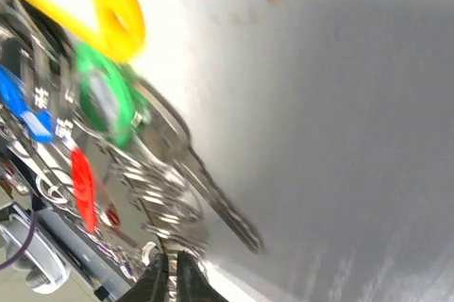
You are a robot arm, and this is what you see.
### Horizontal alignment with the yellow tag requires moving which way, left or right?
left

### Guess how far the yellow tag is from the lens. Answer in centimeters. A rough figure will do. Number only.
9

